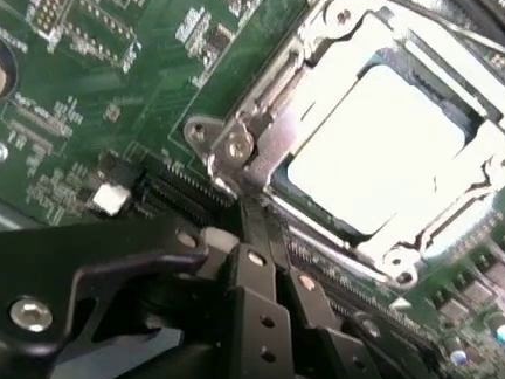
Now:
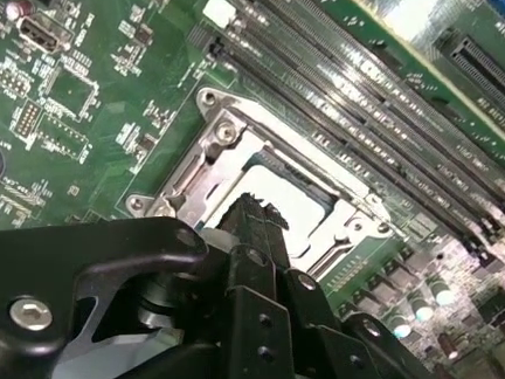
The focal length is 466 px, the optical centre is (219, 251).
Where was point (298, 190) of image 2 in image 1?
[433, 105]
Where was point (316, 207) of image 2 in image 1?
[453, 132]
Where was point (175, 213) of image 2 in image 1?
[254, 143]
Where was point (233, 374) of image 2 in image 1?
on the gripper
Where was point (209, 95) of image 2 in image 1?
out of view
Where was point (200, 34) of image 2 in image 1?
out of view
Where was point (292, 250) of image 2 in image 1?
[411, 196]
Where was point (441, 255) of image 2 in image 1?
out of view
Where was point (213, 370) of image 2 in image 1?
on the gripper
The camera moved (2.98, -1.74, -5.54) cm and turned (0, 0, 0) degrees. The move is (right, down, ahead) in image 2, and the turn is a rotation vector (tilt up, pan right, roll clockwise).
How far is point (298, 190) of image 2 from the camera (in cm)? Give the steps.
In image 1: (433, 105)
Lens distortion: small
Without the rotation = (433, 105) rotated by (0, 0, 0) degrees = (433, 105)
Disparity in x = 433 - 298 = 135 px
Pixels from centre = 433 - 219 = 214 px
Depth = (focal length * move right - pixels from centre * move ahead) / disparity = (466 * 2.98 - 214 * (-5.54)) / 135 = (1388.68 - (-1185.56)) / 135 = 2574.24 / 135 = 19.1 cm
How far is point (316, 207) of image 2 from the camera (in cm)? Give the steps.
In image 1: (453, 132)
Lens distortion: small
Without the rotation = (453, 132) rotated by (0, 0, 0) degrees = (453, 132)
Disparity in x = 453 - 316 = 137 px
Pixels from centre = 453 - 219 = 234 px
Depth = (focal length * move right - pixels from centre * move ahead) / disparity = (466 * 2.98 - 234 * (-5.54)) / 137 = (1388.68 - (-1296.36)) / 137 = 2685.04 / 137 = 19.6 cm
